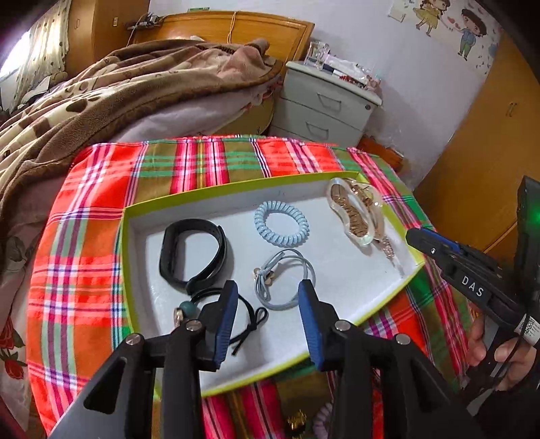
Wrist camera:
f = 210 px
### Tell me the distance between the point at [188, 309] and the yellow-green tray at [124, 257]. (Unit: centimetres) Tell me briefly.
About 6.1cm apart.

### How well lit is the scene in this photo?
It is lit well enough for the items and the background to be seen clearly.

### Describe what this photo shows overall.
A black gripper reaches over a shallow tray with a white inside and a yellow-green rim, which holds several hair ties and bands. The tray sits on a colourful plaid cloth, and a hand holds the gripper at the right. Behind it are a bed with a brown blanket, a small set of drawers and a wall with cartoon figures on it.

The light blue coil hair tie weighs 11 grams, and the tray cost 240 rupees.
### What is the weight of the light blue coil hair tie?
11 grams

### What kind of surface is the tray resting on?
A colourful plaid cloth

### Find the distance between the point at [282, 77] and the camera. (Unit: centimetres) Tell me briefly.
That's 69.0cm.

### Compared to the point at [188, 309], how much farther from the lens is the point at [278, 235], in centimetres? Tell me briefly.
About 6.0cm further away.

